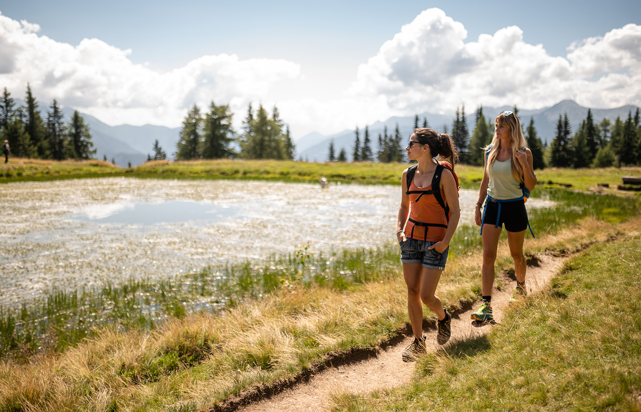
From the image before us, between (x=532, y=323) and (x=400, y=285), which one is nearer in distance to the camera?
(x=532, y=323)

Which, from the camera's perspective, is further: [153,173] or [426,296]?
[153,173]

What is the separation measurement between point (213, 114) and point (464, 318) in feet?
255

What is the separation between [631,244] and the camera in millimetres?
6945

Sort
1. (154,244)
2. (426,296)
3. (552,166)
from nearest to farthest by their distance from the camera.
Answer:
(426,296)
(154,244)
(552,166)

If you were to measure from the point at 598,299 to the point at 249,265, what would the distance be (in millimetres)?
7615

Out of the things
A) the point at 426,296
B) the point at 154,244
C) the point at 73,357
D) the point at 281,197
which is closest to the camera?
the point at 426,296

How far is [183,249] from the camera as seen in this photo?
1145 cm

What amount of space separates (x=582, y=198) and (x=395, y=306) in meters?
22.5

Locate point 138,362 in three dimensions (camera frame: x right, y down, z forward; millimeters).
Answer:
(-2537, 2180, 4680)

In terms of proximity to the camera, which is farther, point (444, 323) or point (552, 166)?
point (552, 166)

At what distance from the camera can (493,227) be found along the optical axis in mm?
4844

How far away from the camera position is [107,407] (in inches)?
147

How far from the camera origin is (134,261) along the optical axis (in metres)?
10.1

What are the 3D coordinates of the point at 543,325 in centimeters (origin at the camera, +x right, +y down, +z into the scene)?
(245, 131, 370)

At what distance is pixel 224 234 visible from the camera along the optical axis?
45.1 feet

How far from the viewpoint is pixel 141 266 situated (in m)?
9.71

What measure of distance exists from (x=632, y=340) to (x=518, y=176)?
2361mm

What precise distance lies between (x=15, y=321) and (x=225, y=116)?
75279 mm

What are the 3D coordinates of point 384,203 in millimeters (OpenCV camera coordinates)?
(4354, -170, 22781)

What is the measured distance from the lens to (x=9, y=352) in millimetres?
5387

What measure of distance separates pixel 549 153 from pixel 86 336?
8960 centimetres

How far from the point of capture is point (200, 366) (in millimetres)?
4598
